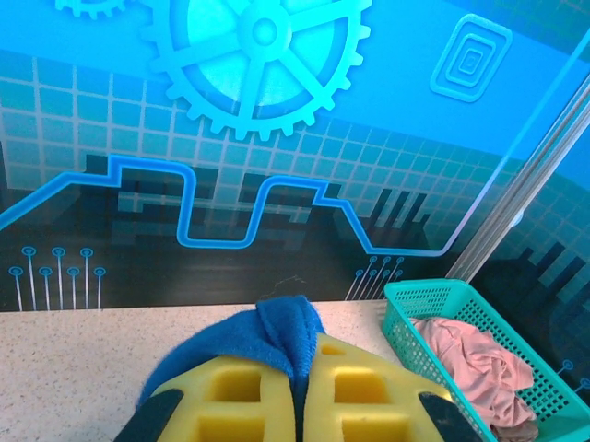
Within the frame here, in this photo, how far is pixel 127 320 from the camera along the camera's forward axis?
0.607m

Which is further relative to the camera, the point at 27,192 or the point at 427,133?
the point at 427,133

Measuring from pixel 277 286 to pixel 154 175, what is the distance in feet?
1.103

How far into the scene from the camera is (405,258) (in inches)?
31.44

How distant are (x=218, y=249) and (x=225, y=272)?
58 millimetres

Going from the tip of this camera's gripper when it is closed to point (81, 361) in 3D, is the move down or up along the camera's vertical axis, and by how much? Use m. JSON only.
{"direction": "down", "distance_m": 0.176}

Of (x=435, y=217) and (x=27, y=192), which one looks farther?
(x=435, y=217)

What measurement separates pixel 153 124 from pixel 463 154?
538mm

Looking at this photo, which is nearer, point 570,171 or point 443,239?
point 570,171

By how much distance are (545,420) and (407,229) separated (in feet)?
1.394

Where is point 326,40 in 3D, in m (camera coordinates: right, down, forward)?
(0.042, -0.239, 0.471)

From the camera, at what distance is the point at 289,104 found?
19.99 inches

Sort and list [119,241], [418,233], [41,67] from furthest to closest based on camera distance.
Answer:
1. [418,233]
2. [119,241]
3. [41,67]

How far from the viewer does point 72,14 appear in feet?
1.226

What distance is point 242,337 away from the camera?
0.265ft

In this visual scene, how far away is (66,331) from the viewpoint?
56.0 cm

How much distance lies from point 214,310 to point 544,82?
724mm

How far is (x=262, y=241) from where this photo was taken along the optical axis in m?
0.640

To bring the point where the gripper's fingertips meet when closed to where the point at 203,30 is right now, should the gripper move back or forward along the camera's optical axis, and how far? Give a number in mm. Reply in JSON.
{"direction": "forward", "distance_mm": 328}

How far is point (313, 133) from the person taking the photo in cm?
54.6

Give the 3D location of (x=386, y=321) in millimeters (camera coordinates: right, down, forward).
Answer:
(192, 212, 748)

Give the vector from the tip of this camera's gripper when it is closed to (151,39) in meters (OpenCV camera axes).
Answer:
(-0.166, -0.243, 0.316)

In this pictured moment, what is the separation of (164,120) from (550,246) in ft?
2.429

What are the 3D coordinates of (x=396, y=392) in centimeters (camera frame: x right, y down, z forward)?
(1.8, 3.0, 6.3)

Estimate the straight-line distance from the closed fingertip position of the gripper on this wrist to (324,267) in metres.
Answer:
0.646

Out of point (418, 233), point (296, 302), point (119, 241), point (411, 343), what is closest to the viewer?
point (296, 302)

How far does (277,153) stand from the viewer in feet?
1.795
